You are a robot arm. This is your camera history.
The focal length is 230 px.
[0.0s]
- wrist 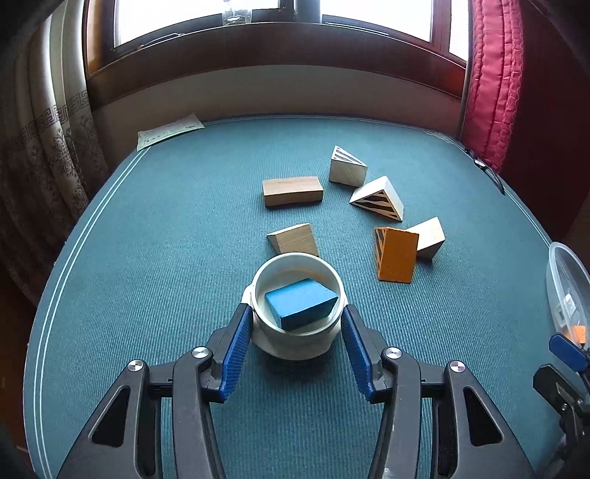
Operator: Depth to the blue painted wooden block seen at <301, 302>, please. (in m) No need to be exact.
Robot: roughly 0.11 m
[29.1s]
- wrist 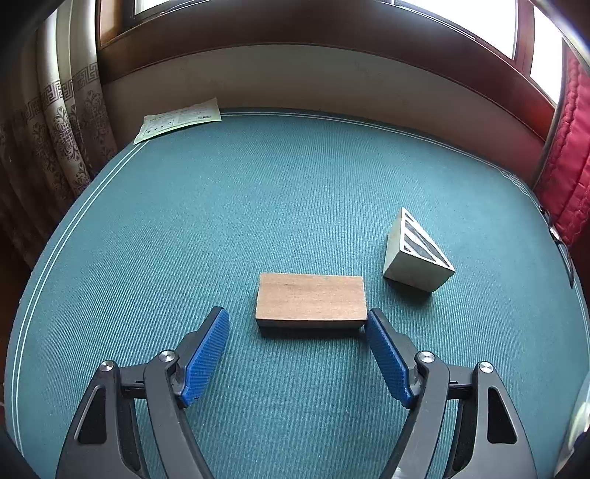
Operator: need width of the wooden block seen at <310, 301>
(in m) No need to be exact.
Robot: roughly 0.03 m
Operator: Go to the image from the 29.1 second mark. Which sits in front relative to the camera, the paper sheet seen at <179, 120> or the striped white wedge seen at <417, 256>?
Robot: the striped white wedge
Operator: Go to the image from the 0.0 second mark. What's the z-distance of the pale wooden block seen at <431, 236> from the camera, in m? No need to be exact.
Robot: roughly 0.17 m
